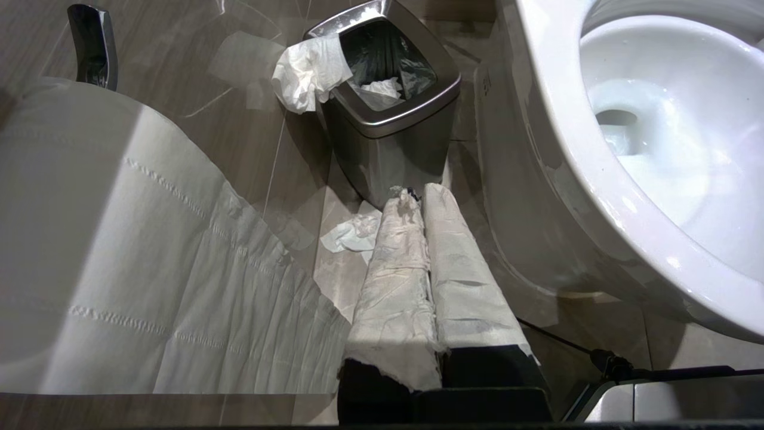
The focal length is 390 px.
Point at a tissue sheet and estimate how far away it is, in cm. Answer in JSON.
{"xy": [163, 300], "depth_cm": 16.3}
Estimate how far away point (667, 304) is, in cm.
33.3
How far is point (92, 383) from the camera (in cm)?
13.2
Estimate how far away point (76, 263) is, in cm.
12.8
